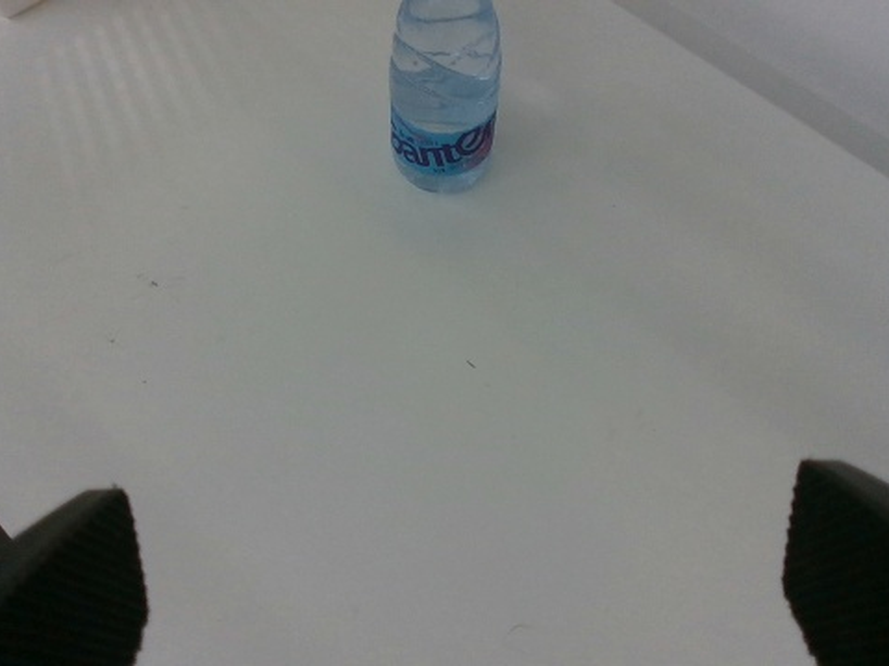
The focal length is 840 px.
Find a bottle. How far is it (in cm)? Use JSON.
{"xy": [443, 73], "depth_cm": 46.5}
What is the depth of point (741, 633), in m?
0.430
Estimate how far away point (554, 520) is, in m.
0.455
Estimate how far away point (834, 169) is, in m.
0.587
